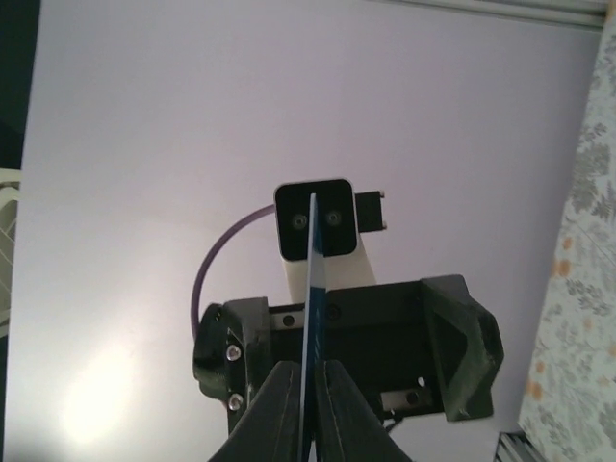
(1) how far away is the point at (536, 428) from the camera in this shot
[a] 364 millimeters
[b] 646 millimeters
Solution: [b]
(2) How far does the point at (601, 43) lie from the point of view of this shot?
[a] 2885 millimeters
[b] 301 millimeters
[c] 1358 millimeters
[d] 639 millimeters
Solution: [d]
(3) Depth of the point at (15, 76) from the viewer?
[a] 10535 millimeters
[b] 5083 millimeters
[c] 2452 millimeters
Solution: [c]
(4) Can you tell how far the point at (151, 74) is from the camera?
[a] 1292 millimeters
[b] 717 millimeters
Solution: [b]
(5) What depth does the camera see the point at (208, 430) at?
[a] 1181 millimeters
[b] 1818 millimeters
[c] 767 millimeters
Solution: [c]
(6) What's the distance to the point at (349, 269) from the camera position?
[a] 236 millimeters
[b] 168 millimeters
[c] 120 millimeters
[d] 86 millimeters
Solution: [a]
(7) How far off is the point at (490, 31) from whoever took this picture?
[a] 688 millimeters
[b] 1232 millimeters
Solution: [a]
